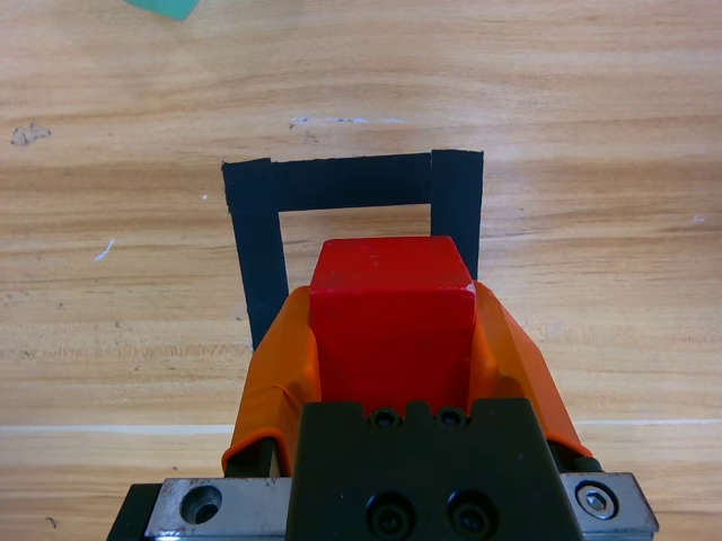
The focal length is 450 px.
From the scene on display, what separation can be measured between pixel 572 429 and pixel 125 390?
210 mm

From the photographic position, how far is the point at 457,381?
0.116 metres

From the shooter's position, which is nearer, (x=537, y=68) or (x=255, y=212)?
(x=537, y=68)

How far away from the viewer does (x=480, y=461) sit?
68 mm

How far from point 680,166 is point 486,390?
0.436 ft

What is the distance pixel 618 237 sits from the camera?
0.179 meters

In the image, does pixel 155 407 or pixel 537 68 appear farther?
pixel 155 407

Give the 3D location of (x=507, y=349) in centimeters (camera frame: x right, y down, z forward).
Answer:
(3.4, 1.7, 10.1)

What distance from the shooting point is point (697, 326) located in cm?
19.2

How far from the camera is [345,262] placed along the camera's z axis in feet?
0.403

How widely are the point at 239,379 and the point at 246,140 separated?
112 mm

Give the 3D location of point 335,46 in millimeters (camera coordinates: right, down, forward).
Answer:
(-9, -82, 158)

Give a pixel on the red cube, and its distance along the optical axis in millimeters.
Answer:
[392, 321], 108 millimeters

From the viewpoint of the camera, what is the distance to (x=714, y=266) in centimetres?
18.2

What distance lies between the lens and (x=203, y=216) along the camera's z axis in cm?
18.5

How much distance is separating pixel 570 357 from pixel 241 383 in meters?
0.155

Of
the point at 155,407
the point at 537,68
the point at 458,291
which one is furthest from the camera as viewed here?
the point at 155,407

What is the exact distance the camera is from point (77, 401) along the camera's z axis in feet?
0.738
